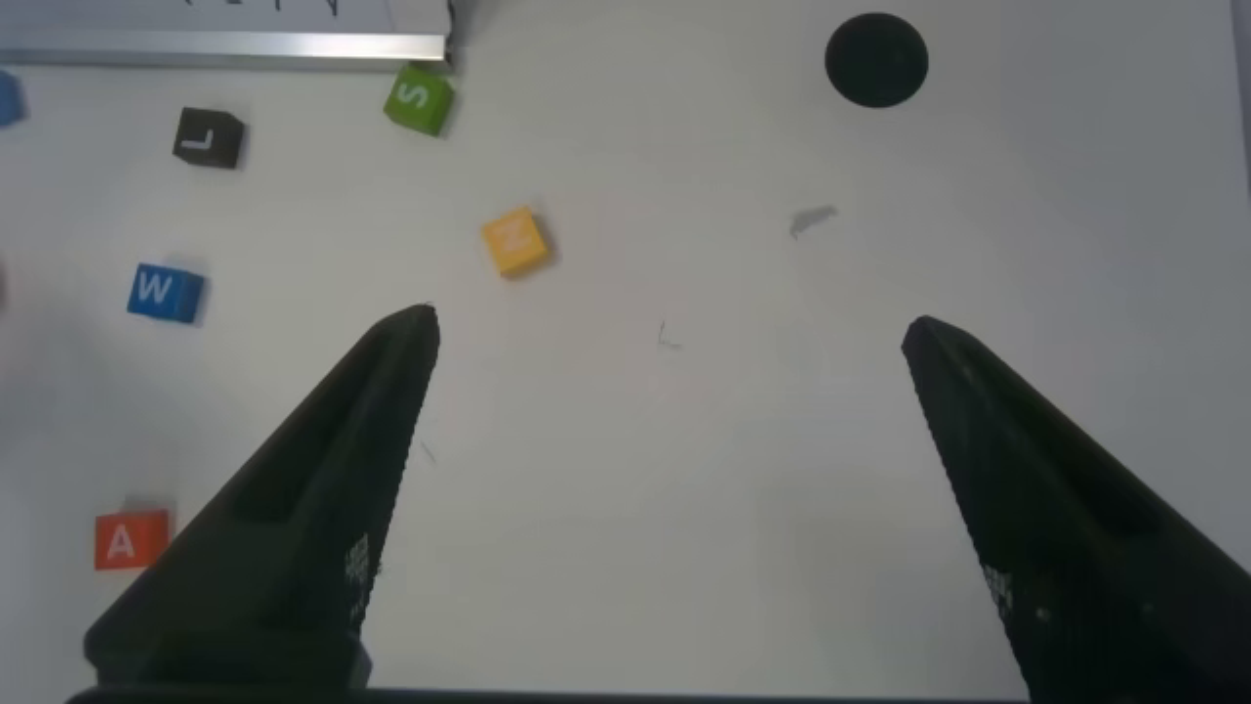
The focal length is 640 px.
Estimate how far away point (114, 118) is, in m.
0.39
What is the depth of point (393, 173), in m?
0.37
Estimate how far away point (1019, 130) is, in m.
0.36
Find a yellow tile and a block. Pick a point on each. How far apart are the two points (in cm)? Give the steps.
Yellow tile: at (515, 241), depth ~ 34.8 cm
Block: at (167, 286), depth ~ 35.6 cm
Offset in the image plane ~ 20.0 cm
Depth offset = 35.6 - 34.8 = 0.8 cm
Distance = sqrt(offset in the image plane**2 + depth offset**2) = sqrt(20.0**2 + 0.8**2) = 20.0 cm
